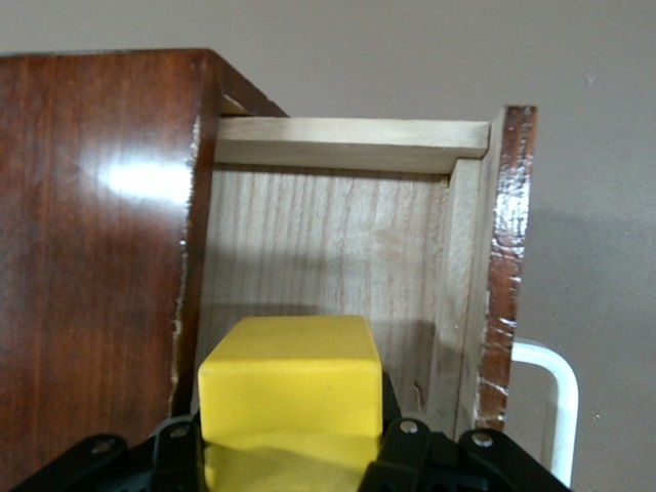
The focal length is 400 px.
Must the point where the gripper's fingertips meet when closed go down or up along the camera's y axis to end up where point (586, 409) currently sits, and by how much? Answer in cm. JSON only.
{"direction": "down", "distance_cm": 5.5}

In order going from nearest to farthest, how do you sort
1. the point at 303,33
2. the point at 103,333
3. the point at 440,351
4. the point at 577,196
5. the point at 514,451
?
1. the point at 514,451
2. the point at 103,333
3. the point at 440,351
4. the point at 577,196
5. the point at 303,33

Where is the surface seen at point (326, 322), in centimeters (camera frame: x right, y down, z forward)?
(-0.2, 2.8, 14.9)

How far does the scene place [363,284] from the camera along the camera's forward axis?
6.97 inches

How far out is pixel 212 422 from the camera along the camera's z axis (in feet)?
0.37

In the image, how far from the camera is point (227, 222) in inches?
7.32

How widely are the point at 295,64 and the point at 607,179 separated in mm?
248

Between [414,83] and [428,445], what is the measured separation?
0.873 feet

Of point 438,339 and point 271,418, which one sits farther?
point 438,339

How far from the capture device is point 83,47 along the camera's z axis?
36.9 centimetres

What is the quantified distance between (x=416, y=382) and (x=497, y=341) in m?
0.06

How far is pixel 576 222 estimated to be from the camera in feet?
0.91

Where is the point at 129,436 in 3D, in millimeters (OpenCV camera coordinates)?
(-66, 62, 129)

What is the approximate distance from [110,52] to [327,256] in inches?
4.34

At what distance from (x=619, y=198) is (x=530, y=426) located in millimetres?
174

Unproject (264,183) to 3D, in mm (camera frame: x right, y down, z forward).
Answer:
(-30, -29, 183)

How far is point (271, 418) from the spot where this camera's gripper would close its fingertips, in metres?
0.05

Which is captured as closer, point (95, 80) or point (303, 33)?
point (95, 80)

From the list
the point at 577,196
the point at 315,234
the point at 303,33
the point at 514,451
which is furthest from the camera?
the point at 303,33

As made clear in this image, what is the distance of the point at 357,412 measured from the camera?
112mm

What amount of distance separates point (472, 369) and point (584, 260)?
0.20 metres

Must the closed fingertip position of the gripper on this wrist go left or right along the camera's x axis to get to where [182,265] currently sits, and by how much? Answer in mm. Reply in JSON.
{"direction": "left", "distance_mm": 36}

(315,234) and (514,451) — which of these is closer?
(514,451)

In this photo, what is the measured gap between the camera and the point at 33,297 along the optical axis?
13.6 cm

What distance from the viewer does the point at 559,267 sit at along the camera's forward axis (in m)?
0.28

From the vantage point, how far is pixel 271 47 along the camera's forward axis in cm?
32.7

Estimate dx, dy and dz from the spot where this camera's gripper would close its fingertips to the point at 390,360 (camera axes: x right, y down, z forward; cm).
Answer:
(3.7, -1.0, 1.2)
